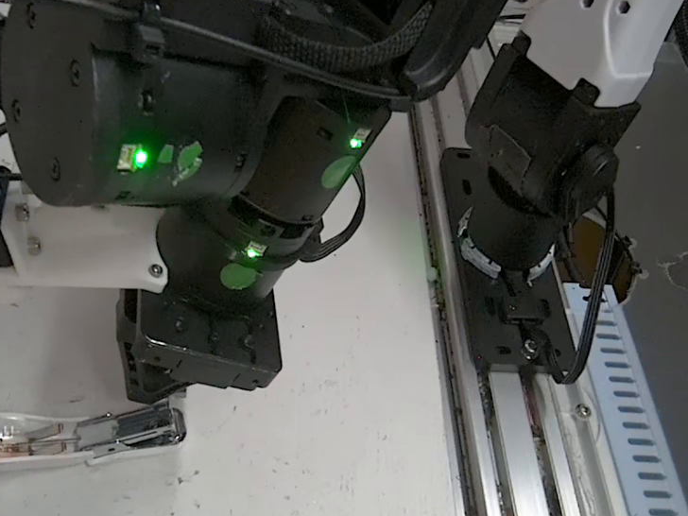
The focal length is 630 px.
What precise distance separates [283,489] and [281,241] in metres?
0.17

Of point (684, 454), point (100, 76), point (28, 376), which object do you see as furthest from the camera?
point (684, 454)

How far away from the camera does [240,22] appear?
0.586ft

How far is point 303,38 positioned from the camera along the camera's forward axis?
187 millimetres

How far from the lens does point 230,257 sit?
25.7 cm

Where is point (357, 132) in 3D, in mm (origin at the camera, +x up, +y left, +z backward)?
(38, -4, -226)

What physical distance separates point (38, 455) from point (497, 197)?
323 millimetres

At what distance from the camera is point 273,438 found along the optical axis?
374 millimetres

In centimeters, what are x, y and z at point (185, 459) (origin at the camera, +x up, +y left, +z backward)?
(-11.1, 9.2, -35.6)

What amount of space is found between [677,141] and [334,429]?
42.7 cm

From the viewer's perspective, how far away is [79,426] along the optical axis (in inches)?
13.51

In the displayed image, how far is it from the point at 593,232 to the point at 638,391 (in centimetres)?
13.2

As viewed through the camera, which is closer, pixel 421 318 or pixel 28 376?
pixel 28 376

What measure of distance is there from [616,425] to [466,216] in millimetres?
173

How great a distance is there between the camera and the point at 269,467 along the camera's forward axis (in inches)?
14.24

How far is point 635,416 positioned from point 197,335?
303 millimetres

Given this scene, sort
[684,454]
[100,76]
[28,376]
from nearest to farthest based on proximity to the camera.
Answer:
[100,76]
[28,376]
[684,454]

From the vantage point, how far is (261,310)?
0.968 feet

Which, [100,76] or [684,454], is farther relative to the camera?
[684,454]

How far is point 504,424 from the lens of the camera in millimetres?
402

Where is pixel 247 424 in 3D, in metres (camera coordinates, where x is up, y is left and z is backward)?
(-0.096, 0.059, -0.376)

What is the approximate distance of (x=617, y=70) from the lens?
0.35 meters

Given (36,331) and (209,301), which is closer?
(209,301)
